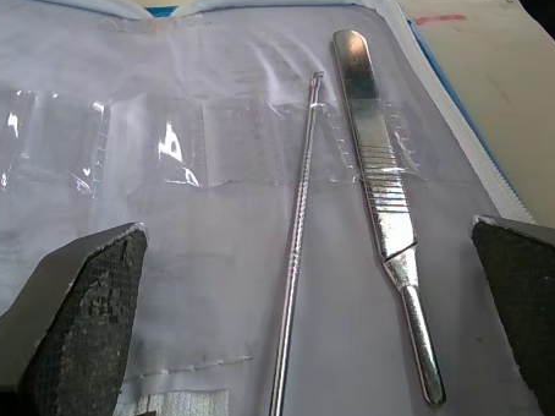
1. Order pixel (324, 89) and the thin probe at (294, 274) by distance to the camera: which is closest?
A: the thin probe at (294, 274)
B: pixel (324, 89)
A: the thin probe at (294, 274)
2. Tell me how far into the scene the flat-handled scalpel handle at (383, 207) sits, measured from the camera.
A: 106 millimeters
B: 152 millimeters
C: 52 millimeters
D: 74 millimeters
A: 106 millimeters
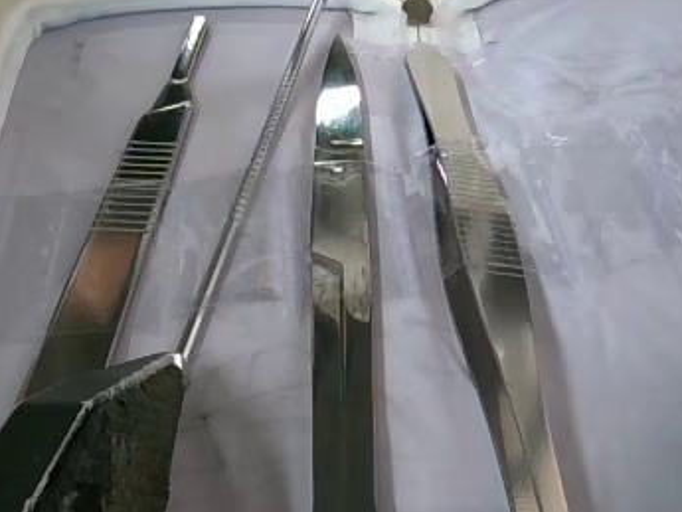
3. Order pixel (469, 447) and the thin probe at (248, 180) by distance to the camera: which is closest?
A: pixel (469, 447)
B: the thin probe at (248, 180)
A: pixel (469, 447)
4. Tell me how far into the scene pixel (633, 8) sits, measured from the camera.
A: 152 millimeters
B: 367 millimeters
C: 570 millimeters
D: 237 millimeters
A: 152 millimeters
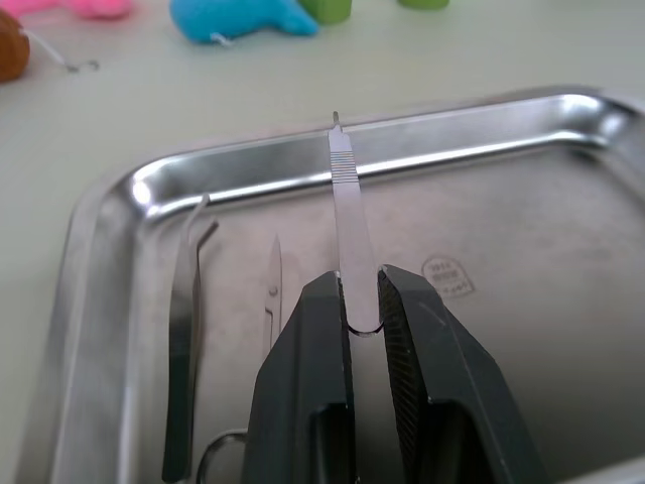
5. Order the flat ridged handle at (343, 203) and pixel (450, 191) by distance to the camera: which is closest?
A: the flat ridged handle at (343, 203)
B: pixel (450, 191)
A: the flat ridged handle at (343, 203)
6. Tell me how far into the scene pixel (192, 345) sits, measured from the camera.
A: 153 millimeters
B: 304 millimeters
A: 153 millimeters
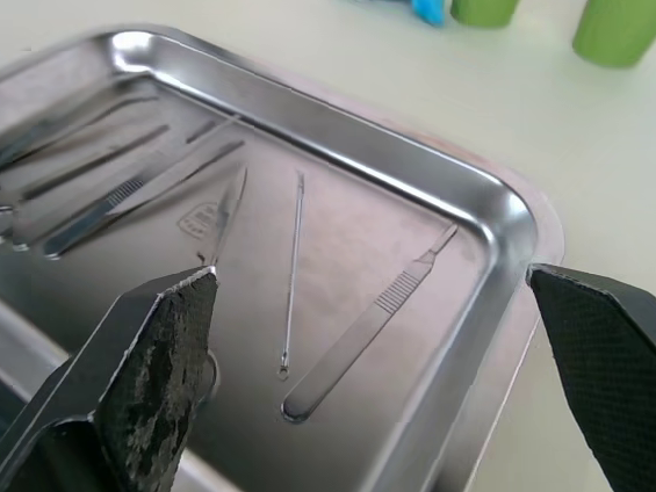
7. Order the scalpel handle at (368, 325) and pixel (124, 91) by distance to the camera: which is closest?
A: the scalpel handle at (368, 325)
B: pixel (124, 91)
A: the scalpel handle at (368, 325)
8. Tell me how far into the scene the thin probe at (293, 266) sits, measured from the camera.
A: 49 millimeters
B: 210 millimeters
C: 102 millimeters
B: 210 millimeters
